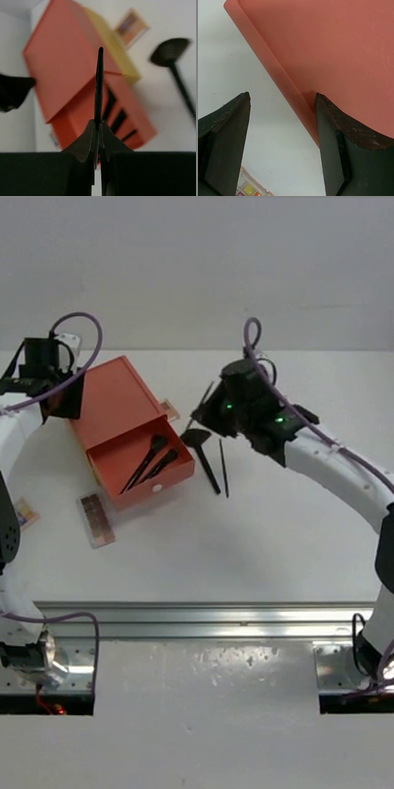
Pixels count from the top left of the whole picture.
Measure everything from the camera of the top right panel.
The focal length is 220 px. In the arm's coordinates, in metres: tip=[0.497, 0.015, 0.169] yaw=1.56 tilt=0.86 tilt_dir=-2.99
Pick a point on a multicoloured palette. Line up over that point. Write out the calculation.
Multicoloured palette: at (253, 194)
Going straight down, the gripper lands at: (284, 96)
Offset right in the image ≈ -0.084 m
Offset up in the image ≈ -0.168 m
Image right, in the arm's axes = (cos(yaw), sin(yaw)) = (cos(1.56), sin(1.56)) = (0.011, 1.000)
Image up, in the arm's axes = (-sin(yaw), cos(yaw)) = (-1.000, 0.011)
Move = offset right · image right + offset up · image up = -0.084 · (0.011, 1.000) + (-0.168) · (-1.000, 0.011) = (0.167, -0.086) m
Target = tip + move = (0.497, 0.015) + (0.167, -0.086) = (0.664, -0.071) m
Distance to move = √(0.167² + (-0.086)²) = 0.188 m
Lined up to begin with (within 0.02 m)? 0.188 ≥ 0.02, so no
